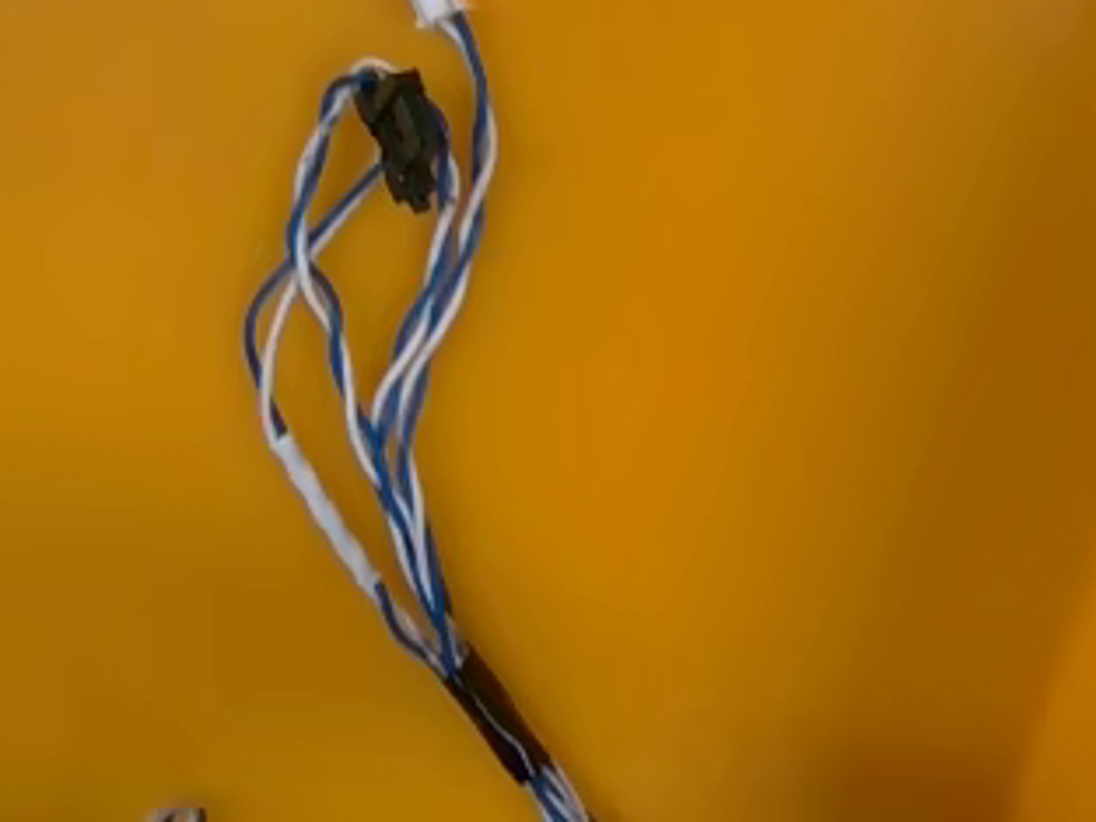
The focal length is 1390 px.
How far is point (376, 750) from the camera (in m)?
0.17
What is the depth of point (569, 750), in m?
0.17
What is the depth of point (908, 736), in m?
0.18
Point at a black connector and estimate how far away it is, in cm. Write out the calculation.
Location: (407, 138)
Edges: (384, 74), (433, 201)
Span in pixels = sqrt((433 - 384)^2 + (201 - 74)^2) = 136 px
Actual span ≈ 1.4 cm
Depth = focal length * actual span / span in pixels = 1390 * 1.4 / 136 = 14.3 cm
